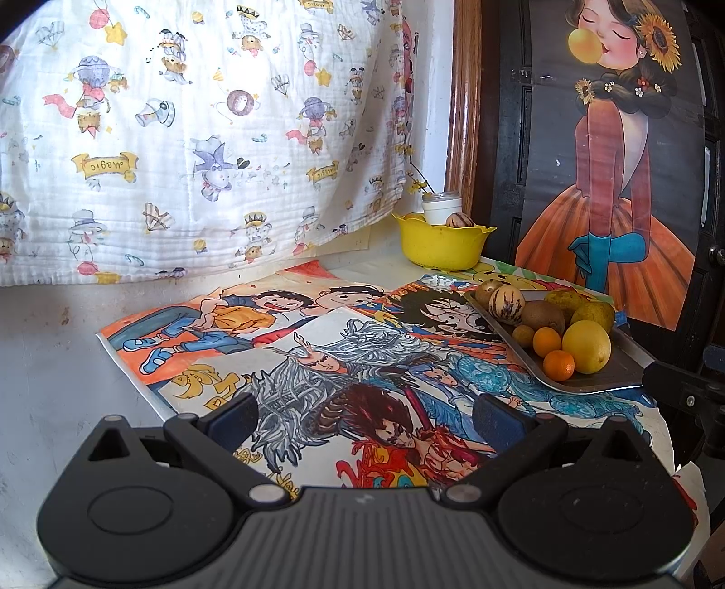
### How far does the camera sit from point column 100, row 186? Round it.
0.23 m.

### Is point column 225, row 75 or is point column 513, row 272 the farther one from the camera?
Point column 513, row 272.

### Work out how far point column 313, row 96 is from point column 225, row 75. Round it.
0.14 m.

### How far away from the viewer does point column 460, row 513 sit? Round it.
0.05 m.

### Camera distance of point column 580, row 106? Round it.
0.69 m.

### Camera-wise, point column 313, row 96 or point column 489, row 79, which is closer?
Point column 313, row 96.

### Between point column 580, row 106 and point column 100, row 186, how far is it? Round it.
1.11 m.

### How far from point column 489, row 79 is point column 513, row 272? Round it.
0.60 m.

